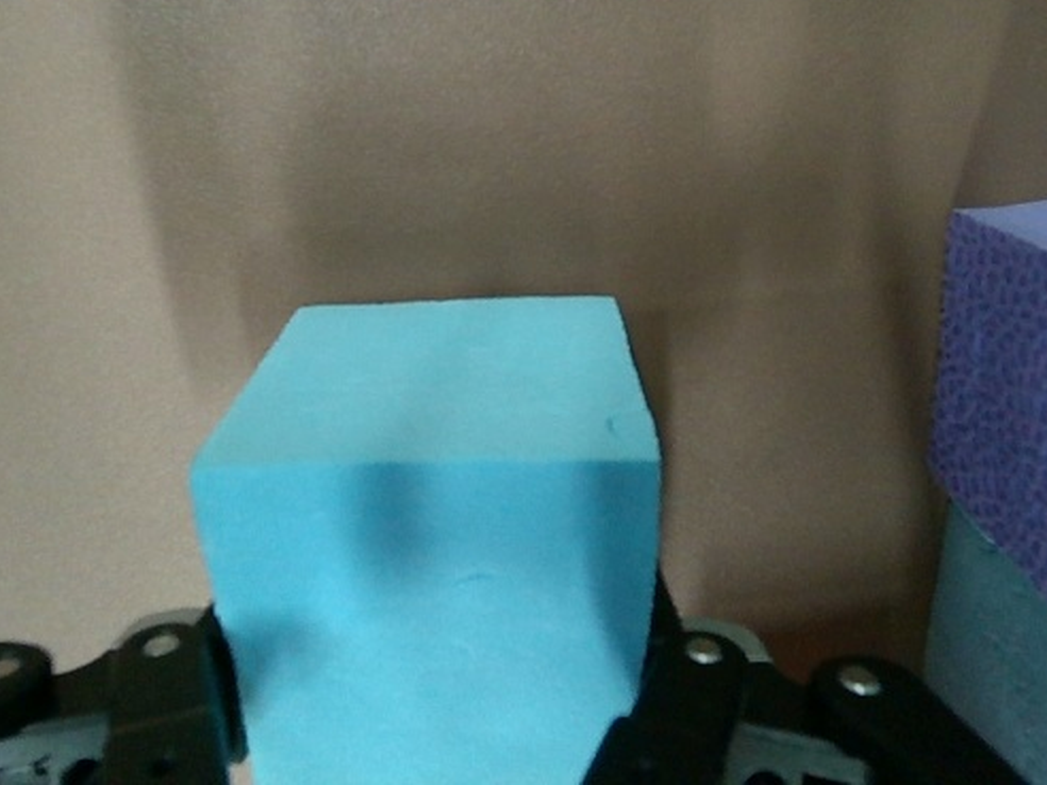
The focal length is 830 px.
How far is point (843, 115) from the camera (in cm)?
15.2
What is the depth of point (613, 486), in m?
0.105
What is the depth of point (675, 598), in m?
0.184
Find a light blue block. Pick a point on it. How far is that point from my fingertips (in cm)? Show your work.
Where the fingertips would meet: pixel (457, 595), depth ≈ 16.4 cm
Light blue block: pixel (424, 486), depth ≈ 10.5 cm
Ahead = object depth - fingertip depth = 10.5 - 16.4 = -5.9 cm
Right of the fingertips ≈ 0.0 cm
Down from the fingertips ≈ -3.6 cm
Distance = √(ahead² + right² + down²) = √((-5.9)² + 0.0² + (-3.6)²) = 6.9 cm
